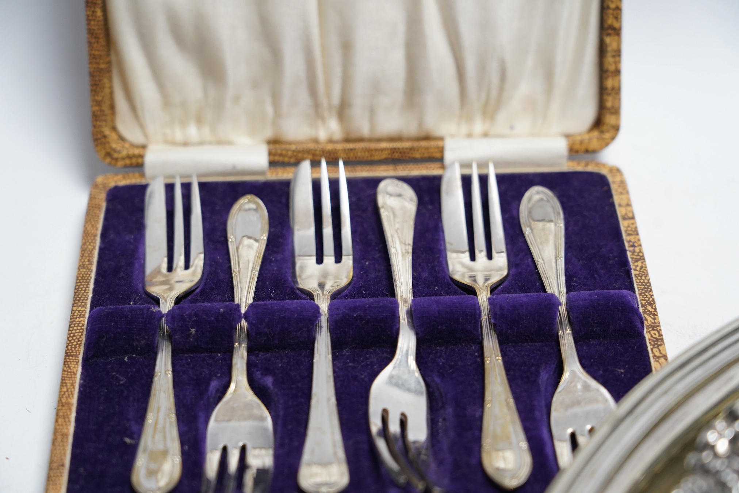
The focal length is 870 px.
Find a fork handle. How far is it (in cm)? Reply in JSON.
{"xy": [500, 414], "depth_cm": 31.3}
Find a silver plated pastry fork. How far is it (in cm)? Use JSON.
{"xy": [575, 381], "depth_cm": 32.1}
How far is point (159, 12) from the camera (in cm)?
36.7
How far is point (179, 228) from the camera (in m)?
0.361
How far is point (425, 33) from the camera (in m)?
0.375
